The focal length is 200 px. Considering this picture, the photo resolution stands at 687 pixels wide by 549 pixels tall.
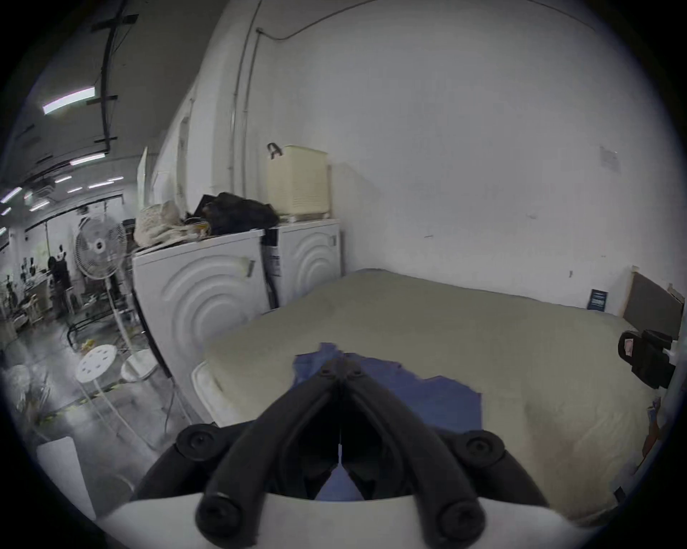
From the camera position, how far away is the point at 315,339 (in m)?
0.64

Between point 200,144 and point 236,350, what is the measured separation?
1859mm

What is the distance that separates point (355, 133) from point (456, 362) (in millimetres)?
1474

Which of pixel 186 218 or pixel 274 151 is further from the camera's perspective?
pixel 274 151

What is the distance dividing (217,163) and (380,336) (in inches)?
67.51

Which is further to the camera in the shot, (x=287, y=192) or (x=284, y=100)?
(x=284, y=100)

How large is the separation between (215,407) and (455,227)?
137.6 cm

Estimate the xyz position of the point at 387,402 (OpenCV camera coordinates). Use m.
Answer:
(0.017, 0.050, 0.069)

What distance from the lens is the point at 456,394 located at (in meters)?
0.38

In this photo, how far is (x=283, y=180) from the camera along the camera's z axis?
3.717ft

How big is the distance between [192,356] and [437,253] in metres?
1.37

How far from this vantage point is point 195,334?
0.61 m

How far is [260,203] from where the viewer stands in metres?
0.95

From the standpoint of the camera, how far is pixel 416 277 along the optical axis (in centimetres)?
128.7

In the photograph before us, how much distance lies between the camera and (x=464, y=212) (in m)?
1.02

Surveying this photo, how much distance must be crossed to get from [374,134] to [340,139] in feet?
0.92

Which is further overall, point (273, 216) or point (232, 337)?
point (273, 216)

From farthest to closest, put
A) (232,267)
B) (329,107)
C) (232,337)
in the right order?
(329,107)
(232,267)
(232,337)

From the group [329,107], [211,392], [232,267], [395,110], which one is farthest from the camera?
[329,107]

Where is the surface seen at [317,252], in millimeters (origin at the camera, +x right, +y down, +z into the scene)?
(-157, -135, 1198)

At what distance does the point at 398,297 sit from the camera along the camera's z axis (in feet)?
3.13

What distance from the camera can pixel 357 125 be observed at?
1185 millimetres

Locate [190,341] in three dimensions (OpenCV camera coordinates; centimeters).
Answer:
(-57.2, 24.6, 59.0)
